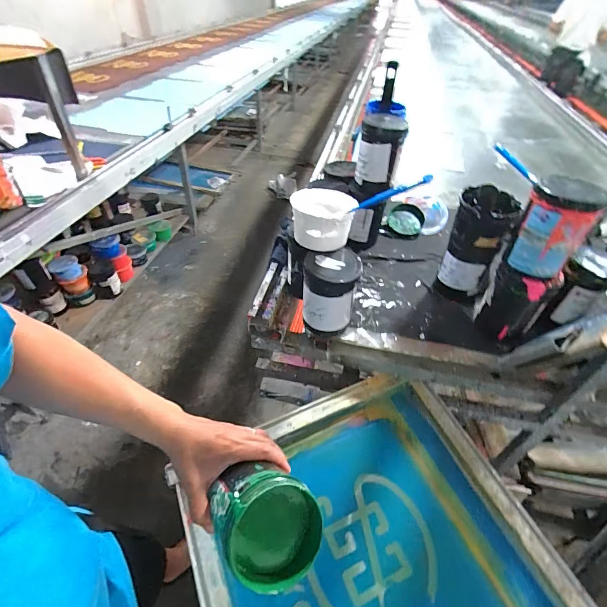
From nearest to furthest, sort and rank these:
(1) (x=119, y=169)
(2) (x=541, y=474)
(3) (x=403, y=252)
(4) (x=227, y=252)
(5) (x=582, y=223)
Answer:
(5) (x=582, y=223) < (3) (x=403, y=252) < (2) (x=541, y=474) < (1) (x=119, y=169) < (4) (x=227, y=252)

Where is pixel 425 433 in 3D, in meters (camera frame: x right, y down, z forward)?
(0.254, 0.271, 0.741)

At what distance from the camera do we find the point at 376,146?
836 millimetres

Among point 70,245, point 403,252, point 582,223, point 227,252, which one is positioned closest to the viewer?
point 582,223

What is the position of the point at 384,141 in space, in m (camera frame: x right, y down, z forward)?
(0.189, -0.378, 0.829)

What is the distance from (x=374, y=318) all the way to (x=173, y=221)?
195.2 centimetres

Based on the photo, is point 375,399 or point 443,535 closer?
point 443,535

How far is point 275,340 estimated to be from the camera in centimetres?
81.7

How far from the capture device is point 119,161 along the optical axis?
4.565ft

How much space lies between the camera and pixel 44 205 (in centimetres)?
109.7

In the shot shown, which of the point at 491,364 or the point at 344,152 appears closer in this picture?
the point at 491,364

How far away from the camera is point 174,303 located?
203.4 cm

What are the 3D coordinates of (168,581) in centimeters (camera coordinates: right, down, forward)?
(-39.2, 81.0, 103.8)

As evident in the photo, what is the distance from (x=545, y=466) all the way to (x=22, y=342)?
4.748 feet

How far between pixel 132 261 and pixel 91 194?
0.793 meters

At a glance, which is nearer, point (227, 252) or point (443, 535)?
point (443, 535)

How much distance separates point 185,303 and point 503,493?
5.787ft

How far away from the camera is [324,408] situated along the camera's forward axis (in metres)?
0.749

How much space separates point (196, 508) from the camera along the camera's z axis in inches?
16.81

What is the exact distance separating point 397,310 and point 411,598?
0.533m

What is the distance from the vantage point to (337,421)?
74.9cm

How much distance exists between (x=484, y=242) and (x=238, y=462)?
660 mm

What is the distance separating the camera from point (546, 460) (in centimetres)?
119.3
